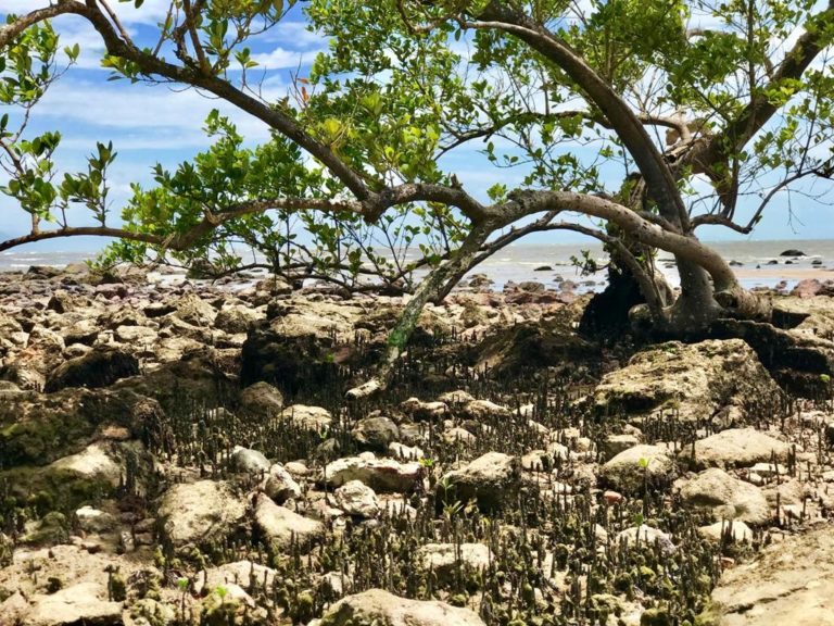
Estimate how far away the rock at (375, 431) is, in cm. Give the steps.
Edges: (351, 433), (399, 433)
Actual size ≈ 37.0 cm
Apparent size = 399 - 351 = 48 px
Focal length ≈ 870 px
Depth = focal length * actual size / apparent size = 870 * 37.0 / 48 = 670.6 cm
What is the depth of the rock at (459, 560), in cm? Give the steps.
Edges: (417, 559), (492, 559)
Actual size ≈ 39.3 cm
Apparent size = 492 - 417 = 75 px
Depth = focal length * actual size / apparent size = 870 * 39.3 / 75 = 455.9 cm
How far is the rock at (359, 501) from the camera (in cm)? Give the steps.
Edges: (335, 500), (378, 500)
Actual size ≈ 26.7 cm
Apparent size = 378 - 335 = 43 px
Depth = focal length * actual size / apparent size = 870 * 26.7 / 43 = 540.2 cm
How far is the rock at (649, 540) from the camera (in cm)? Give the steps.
Edges: (615, 538), (676, 548)
Actual size ≈ 34.7 cm
Apparent size = sqrt((676 - 615)^2 + (548 - 538)^2) = 62 px
Depth = focal length * actual size / apparent size = 870 * 34.7 / 62 = 486.9 cm
